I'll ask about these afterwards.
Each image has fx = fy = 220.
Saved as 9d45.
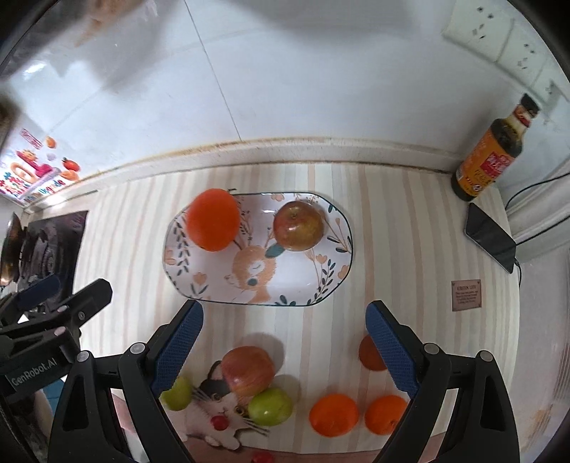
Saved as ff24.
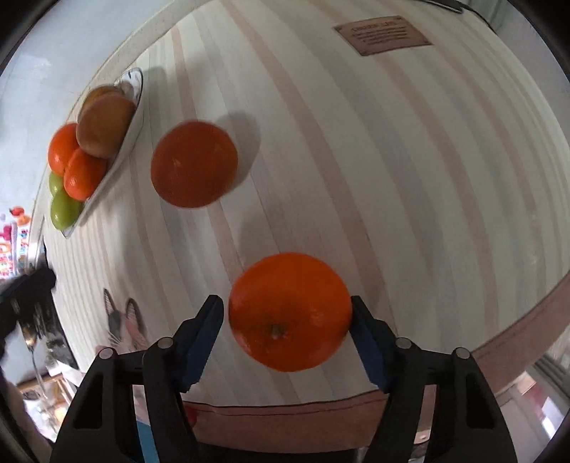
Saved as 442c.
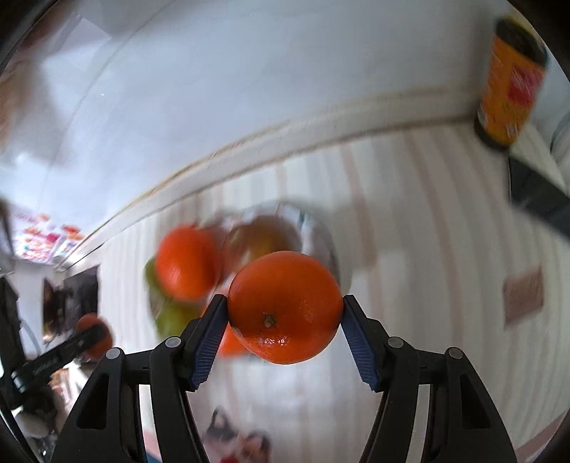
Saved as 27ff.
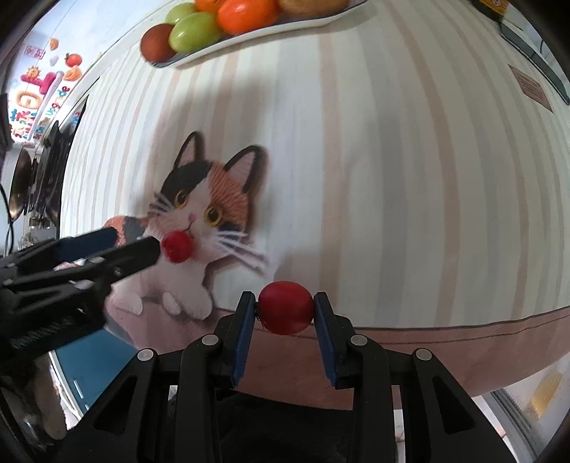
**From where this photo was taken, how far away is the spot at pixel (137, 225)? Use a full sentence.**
From where the picture was taken, the spot at pixel (137, 225) is about 194 mm away.

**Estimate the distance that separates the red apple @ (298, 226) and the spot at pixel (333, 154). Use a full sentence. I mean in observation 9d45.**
From the red apple @ (298, 226) to the spot at pixel (333, 154) it is 159 mm.

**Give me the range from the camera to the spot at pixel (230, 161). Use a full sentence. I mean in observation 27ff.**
The distance from the camera to the spot at pixel (230, 161) is 162 mm.

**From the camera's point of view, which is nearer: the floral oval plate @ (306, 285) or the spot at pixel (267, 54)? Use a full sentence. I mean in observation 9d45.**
For the floral oval plate @ (306, 285) versus the spot at pixel (267, 54), closer to the camera is the spot at pixel (267, 54).

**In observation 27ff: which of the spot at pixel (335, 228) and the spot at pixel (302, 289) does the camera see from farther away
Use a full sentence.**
Of the spot at pixel (335, 228) and the spot at pixel (302, 289), the one with the larger depth is the spot at pixel (335, 228).

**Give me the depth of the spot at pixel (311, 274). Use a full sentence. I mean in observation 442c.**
Seen from the camera, the spot at pixel (311, 274) lies at a depth of 101 mm.

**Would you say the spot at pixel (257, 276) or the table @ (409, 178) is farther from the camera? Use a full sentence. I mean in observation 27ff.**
As for the spot at pixel (257, 276) and the table @ (409, 178), the farther away is the spot at pixel (257, 276).

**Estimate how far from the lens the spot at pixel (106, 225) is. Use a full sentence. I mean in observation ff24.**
The camera sees the spot at pixel (106, 225) at a depth of 201 mm.

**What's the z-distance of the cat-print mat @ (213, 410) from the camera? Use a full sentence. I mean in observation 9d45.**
Looking through the camera, the cat-print mat @ (213, 410) is about 254 mm away.

